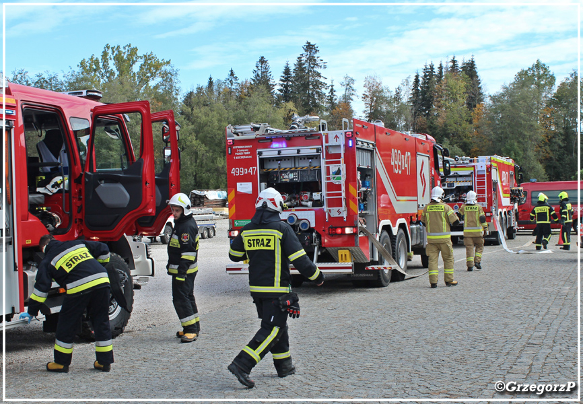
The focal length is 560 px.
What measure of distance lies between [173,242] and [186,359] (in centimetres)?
170

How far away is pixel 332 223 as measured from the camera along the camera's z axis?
1024 cm

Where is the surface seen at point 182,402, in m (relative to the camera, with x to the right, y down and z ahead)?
(-0.88, 1.63, 4.54)

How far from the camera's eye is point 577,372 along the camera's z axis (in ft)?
16.5

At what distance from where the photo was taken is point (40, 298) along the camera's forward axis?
5484 mm

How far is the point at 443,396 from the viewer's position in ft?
14.8

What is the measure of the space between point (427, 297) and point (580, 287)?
2.99 meters

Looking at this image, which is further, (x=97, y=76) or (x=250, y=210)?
(x=97, y=76)

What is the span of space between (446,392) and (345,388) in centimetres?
84

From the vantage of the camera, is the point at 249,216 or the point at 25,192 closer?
the point at 25,192

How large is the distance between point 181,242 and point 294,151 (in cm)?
400

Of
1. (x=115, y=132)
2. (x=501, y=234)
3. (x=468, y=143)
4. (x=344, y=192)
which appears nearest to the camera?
(x=115, y=132)

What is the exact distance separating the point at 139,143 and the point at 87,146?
730mm

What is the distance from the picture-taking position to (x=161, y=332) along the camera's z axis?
297 inches

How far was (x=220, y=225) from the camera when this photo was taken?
109 ft

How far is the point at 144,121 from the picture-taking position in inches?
283

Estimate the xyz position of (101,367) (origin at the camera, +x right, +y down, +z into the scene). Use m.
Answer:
(-1.91, 1.66, 5.65)

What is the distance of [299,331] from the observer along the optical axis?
7207 mm

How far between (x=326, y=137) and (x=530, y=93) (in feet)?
186

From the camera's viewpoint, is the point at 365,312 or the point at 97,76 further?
the point at 97,76

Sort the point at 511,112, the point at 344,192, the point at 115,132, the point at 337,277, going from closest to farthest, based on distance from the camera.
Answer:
the point at 115,132 → the point at 344,192 → the point at 337,277 → the point at 511,112

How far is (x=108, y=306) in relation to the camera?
598 centimetres

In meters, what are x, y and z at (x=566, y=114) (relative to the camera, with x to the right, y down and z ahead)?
(28.68, -9.09, 58.56)
